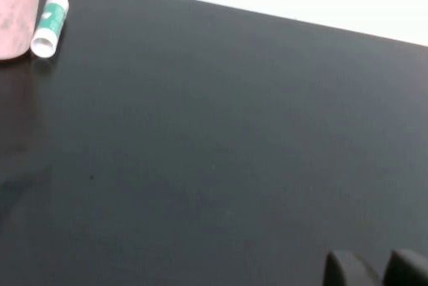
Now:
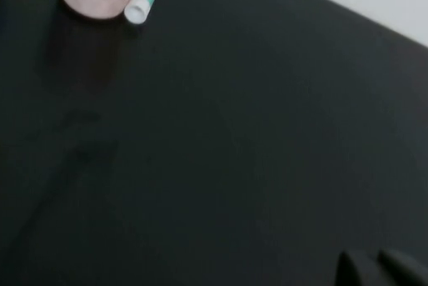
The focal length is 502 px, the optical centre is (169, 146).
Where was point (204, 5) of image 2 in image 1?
[114, 29]
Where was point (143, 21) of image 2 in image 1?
[53, 53]
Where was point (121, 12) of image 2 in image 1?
[28, 49]
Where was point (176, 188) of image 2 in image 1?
[129, 194]
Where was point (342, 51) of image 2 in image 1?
[261, 44]
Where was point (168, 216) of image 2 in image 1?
[127, 223]
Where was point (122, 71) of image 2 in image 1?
[41, 98]
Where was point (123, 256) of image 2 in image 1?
[85, 276]
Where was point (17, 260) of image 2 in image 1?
out of view
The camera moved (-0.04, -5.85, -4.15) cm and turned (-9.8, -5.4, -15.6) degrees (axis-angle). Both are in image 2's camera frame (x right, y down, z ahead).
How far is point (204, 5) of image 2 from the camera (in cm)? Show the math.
In image 1: (114, 29)
Lens distortion: small
Corrected for the turn = (114, 29) rotated by (9.8, 5.4, 15.6) degrees = (207, -70)
Shift in y = -70 - 5 = -75 px
Pixels from centre = -70 - 146 = -216 px
Depth = (focal length · move down - pixels from centre · move ahead) / shift = (502 · (-5.85) - (-216) · (-4.15)) / (-75) = (-2936.7 - 896.4) / (-75) = -3833.1 / (-75) = 51.1 cm
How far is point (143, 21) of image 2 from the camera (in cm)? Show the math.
In image 1: (53, 53)
Lens distortion: small
Corrected for the turn = (53, 53) rotated by (9.8, 5.4, 15.6) degrees = (139, -60)
Shift in y = -60 - 21 = -81 px
Pixels from centre = -60 - 146 = -206 px
Depth = (focal length · move down - pixels from centre · move ahead) / shift = (502 · (-5.85) - (-206) · (-4.15)) / (-81) = (-2936.7 - 854.9) / (-81) = -3791.6 / (-81) = 46.8 cm
